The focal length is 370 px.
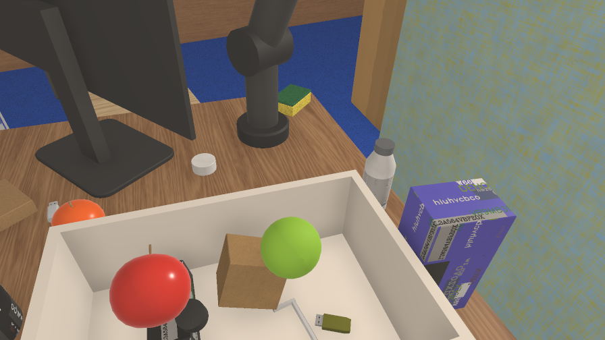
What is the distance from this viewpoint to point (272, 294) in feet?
1.46

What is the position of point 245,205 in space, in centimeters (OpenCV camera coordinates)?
(-7.4, 4.6, 47.5)

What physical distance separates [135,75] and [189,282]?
30.2 cm

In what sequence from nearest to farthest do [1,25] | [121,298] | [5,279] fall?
1. [121,298]
2. [5,279]
3. [1,25]

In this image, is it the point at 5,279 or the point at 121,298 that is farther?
the point at 5,279

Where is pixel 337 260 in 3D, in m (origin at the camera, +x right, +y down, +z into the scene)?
(0.052, 0.133, 0.537)

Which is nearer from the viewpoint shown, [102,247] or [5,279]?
[102,247]

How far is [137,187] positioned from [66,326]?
0.30 meters

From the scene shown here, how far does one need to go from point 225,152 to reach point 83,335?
401 mm

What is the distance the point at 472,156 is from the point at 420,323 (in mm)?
535

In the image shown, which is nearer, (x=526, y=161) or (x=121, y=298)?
(x=121, y=298)

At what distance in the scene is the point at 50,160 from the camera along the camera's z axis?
680 millimetres

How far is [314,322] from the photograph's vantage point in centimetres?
46.1

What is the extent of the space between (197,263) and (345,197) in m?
0.23

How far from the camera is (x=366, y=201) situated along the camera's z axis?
473 mm

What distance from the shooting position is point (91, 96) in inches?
59.93

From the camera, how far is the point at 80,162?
67.9 centimetres

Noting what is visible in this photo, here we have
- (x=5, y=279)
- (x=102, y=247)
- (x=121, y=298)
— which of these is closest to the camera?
(x=121, y=298)

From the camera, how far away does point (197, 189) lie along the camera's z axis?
0.65 m

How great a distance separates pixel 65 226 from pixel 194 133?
0.621ft

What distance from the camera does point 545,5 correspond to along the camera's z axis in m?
0.61

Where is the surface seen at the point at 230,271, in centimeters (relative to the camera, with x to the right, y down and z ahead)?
(-8.1, 11.5, 41.6)

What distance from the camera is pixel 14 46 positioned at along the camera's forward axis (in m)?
0.69
